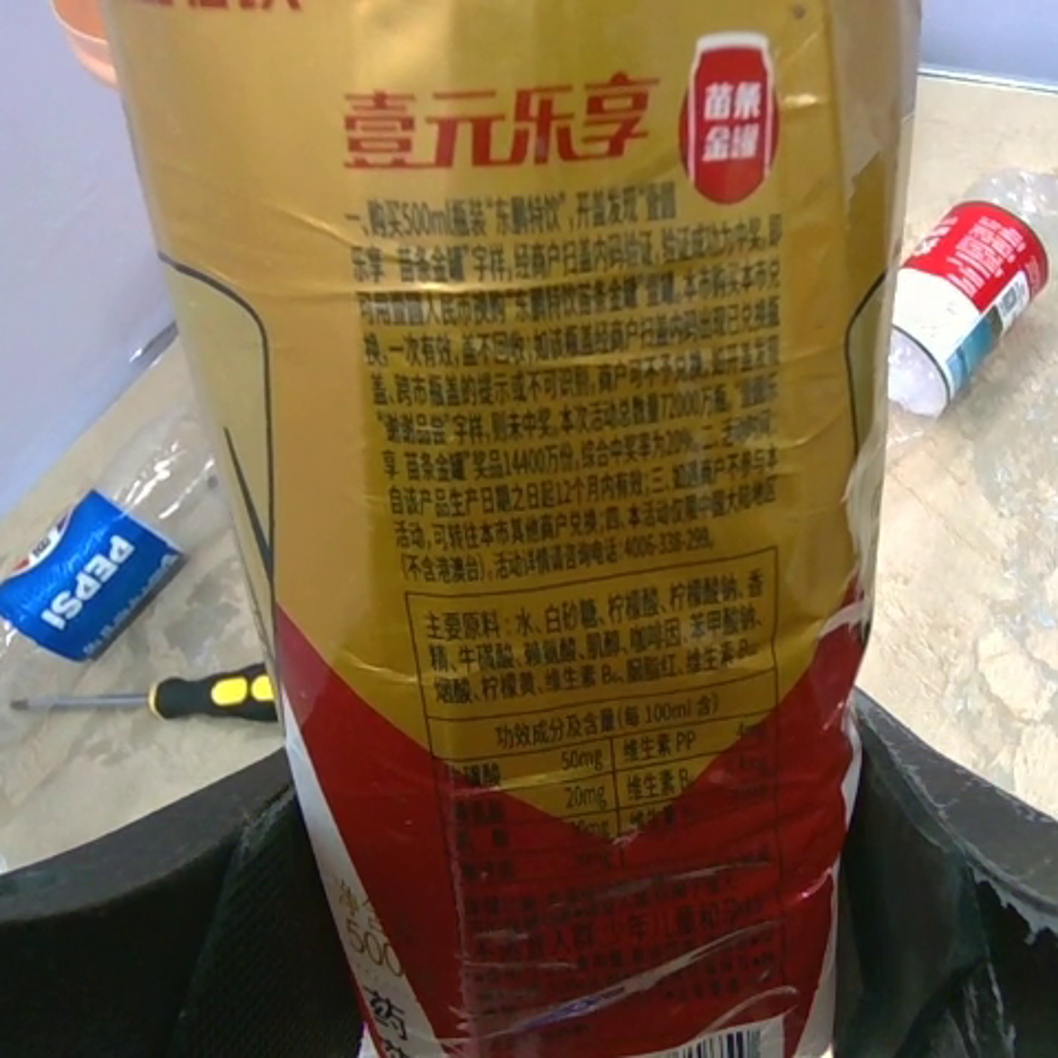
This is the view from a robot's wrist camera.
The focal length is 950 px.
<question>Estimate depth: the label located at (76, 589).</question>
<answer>0.478 metres.</answer>
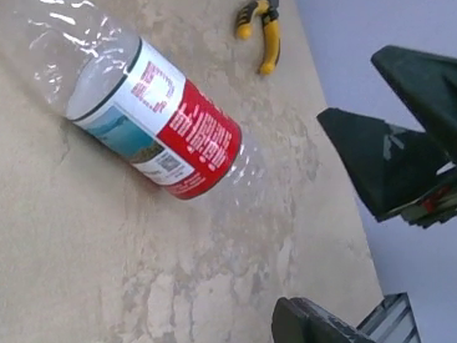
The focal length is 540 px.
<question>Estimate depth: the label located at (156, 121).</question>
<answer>0.303 metres.</answer>
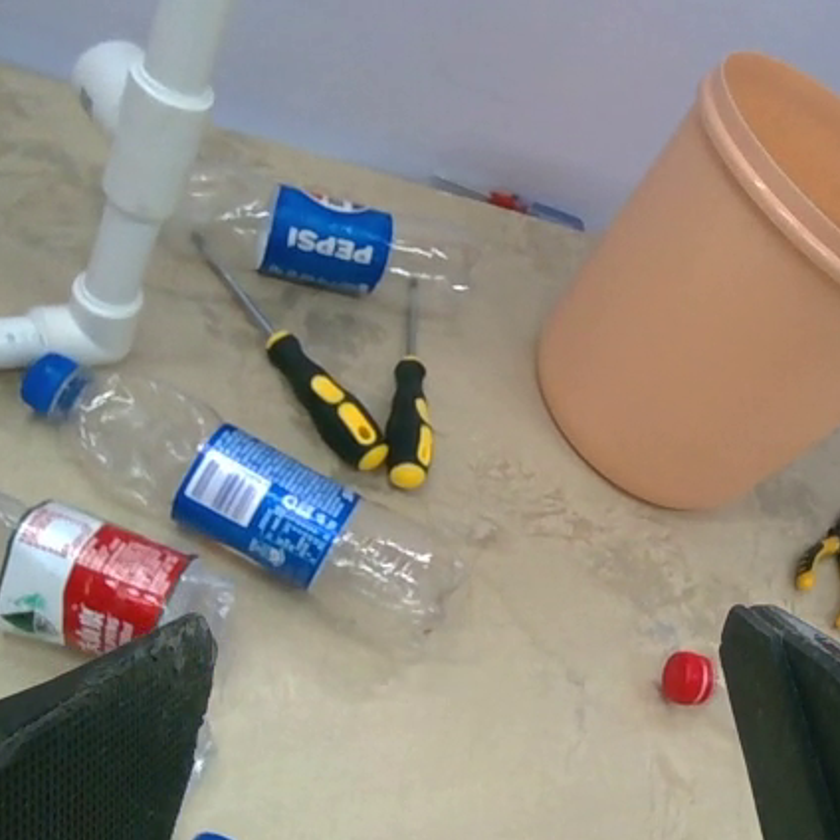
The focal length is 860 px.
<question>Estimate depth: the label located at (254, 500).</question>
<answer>0.407 metres.</answer>
